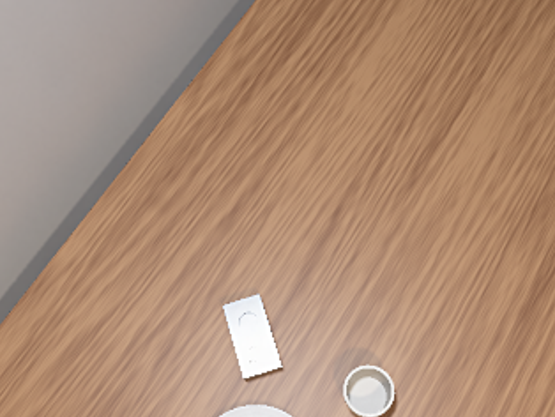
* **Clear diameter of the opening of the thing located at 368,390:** 2.9 inches
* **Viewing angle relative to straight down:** 25 deg
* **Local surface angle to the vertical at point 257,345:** 89 deg
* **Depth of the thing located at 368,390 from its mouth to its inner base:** 2.5 inches
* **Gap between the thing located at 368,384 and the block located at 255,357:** 4.5 inches
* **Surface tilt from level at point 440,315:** 0 deg
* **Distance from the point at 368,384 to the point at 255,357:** 8.0 inches
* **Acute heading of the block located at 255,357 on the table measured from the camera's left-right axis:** 73 deg
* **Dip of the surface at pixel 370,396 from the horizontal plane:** 0 deg
